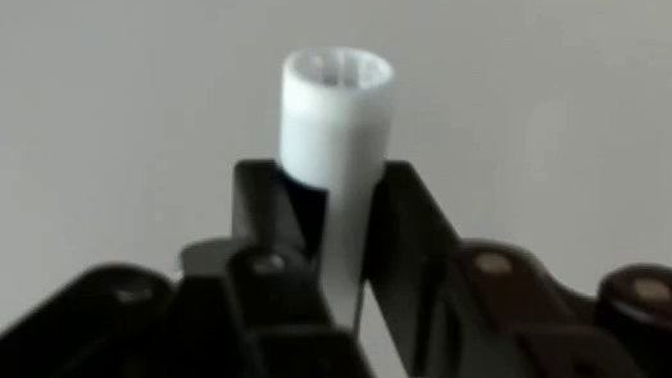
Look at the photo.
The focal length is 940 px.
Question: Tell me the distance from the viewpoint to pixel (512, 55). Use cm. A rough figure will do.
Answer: 35 centimeters

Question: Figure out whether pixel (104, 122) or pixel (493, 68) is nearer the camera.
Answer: Pixel (104, 122)

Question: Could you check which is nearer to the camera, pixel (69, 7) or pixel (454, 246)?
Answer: Pixel (454, 246)

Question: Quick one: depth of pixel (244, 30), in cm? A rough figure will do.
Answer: 32 centimeters

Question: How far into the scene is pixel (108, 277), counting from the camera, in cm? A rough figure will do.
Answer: 12 centimeters

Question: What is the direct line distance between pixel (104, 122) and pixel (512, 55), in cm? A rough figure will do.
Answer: 15 centimeters

